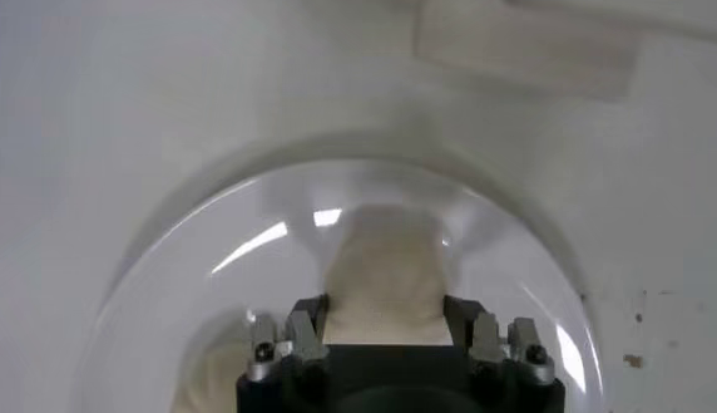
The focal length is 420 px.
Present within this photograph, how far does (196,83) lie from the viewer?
0.870 ft

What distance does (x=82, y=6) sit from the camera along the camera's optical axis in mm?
262

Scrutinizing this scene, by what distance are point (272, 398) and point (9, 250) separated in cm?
22.4

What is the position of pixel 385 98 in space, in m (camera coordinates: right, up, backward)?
(0.018, 0.070, -0.272)

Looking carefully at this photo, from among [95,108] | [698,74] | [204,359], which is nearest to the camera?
[204,359]

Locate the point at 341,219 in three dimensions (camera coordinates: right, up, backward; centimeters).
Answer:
(-1.0, -0.8, -25.6)

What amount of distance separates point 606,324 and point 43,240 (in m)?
0.369

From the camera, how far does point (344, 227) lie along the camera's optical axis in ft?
0.842

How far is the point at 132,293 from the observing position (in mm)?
235

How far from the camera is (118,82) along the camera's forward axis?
262 mm

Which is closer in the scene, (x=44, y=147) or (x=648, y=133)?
(x=44, y=147)

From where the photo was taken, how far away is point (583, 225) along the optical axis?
280mm

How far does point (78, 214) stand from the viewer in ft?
0.847

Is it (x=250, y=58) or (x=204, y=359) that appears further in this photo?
(x=250, y=58)

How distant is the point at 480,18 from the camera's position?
27.8cm

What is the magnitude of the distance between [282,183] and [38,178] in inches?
6.00

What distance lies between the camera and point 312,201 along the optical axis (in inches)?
9.91

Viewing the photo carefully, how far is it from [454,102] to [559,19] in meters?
0.095

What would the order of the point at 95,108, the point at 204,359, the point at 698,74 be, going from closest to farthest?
1. the point at 204,359
2. the point at 95,108
3. the point at 698,74

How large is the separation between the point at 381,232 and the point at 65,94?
21.3 cm

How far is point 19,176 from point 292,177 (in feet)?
0.555

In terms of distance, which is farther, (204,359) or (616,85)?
(616,85)

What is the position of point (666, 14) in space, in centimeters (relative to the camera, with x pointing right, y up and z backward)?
(21.7, 13.5, -28.8)
